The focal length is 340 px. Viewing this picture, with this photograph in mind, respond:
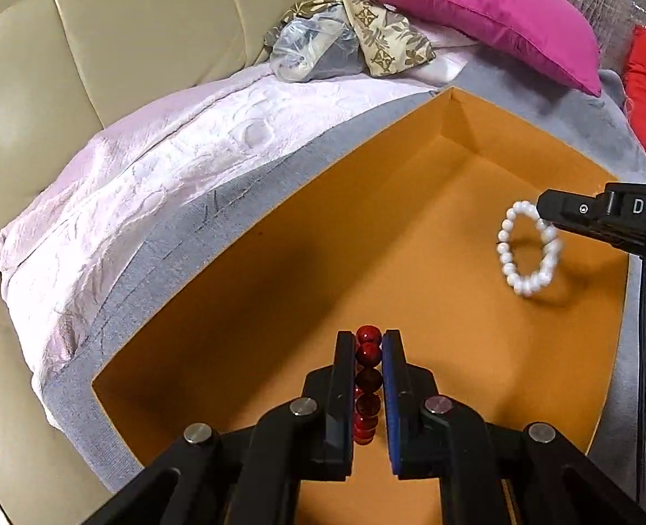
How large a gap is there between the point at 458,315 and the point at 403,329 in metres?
0.038

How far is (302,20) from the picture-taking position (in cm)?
39.6

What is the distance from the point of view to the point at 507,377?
17.6 cm

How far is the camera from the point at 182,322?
158 mm

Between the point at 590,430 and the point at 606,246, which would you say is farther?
the point at 606,246

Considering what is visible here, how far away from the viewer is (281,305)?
0.675 feet

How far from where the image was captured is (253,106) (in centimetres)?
35.9

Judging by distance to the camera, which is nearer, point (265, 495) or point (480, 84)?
point (265, 495)

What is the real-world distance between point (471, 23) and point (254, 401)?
0.503 metres

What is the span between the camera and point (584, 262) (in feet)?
0.723

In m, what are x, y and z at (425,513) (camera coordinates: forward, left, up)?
(0.135, -0.049, -0.133)

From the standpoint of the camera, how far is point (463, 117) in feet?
0.959

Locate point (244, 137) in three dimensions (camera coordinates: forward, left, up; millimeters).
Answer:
(312, 79, 122)

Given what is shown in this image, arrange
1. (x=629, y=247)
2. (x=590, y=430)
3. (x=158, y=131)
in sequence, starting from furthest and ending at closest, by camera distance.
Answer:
(x=158, y=131) → (x=629, y=247) → (x=590, y=430)

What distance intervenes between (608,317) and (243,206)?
270 millimetres

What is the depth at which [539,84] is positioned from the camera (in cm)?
38.8

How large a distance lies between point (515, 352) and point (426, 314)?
0.065m

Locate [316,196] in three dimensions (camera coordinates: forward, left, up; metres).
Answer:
(0.202, 0.004, 0.040)

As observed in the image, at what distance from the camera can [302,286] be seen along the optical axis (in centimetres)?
21.4

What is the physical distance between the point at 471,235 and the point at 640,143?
643 mm

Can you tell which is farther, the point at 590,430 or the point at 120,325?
the point at 120,325

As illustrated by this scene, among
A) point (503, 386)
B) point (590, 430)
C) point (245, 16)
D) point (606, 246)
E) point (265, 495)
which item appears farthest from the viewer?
point (245, 16)

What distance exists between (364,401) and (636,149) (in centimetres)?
61.9
